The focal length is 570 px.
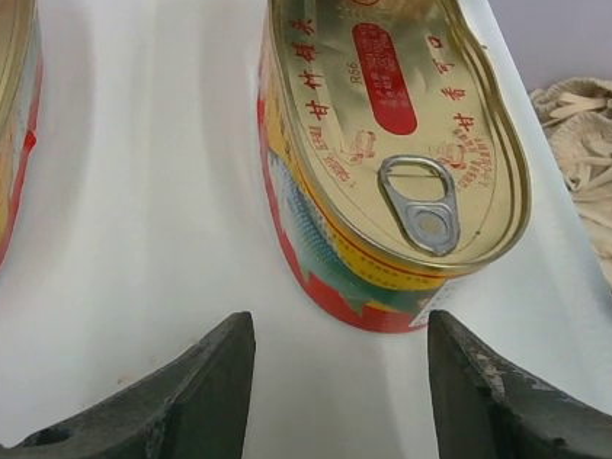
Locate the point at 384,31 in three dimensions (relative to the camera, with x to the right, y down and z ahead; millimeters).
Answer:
(26, -66, 190)

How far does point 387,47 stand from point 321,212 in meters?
0.073

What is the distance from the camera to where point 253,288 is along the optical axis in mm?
168

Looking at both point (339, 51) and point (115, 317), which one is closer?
point (115, 317)

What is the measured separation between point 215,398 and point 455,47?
14.6 centimetres

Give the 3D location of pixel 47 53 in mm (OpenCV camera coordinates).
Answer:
(-87, -60, 200)

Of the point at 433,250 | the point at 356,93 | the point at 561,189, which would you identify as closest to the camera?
the point at 433,250

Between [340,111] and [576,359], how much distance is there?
0.356 ft

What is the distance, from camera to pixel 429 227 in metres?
0.146

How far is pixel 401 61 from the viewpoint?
0.183 meters

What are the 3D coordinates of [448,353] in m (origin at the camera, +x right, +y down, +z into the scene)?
(0.029, 0.026, 0.114)

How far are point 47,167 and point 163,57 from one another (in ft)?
0.210

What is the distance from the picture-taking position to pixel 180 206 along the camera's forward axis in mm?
178

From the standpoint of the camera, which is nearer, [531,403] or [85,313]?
[531,403]

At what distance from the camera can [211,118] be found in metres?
0.202

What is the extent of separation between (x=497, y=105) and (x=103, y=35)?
141 millimetres

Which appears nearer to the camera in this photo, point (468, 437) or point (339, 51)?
point (468, 437)

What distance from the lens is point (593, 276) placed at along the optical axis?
0.637ft

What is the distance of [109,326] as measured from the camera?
152 millimetres

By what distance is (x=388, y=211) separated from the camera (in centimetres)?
14.7

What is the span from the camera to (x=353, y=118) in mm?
163

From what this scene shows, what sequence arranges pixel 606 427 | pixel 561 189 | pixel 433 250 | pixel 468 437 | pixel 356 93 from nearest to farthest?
1. pixel 606 427
2. pixel 468 437
3. pixel 433 250
4. pixel 356 93
5. pixel 561 189

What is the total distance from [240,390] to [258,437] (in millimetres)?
23
